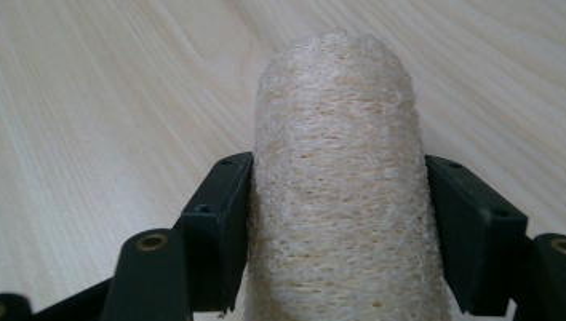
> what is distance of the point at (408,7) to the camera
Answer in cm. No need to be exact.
Around 17 cm.
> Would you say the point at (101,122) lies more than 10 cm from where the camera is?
Yes
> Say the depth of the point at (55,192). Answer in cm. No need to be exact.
15 cm or so.
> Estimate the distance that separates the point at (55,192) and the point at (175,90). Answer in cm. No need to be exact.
It comes to 6 cm.
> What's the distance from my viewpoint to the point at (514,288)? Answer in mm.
About 66 mm from the camera.
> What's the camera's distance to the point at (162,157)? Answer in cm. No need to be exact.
15 cm, roughly.
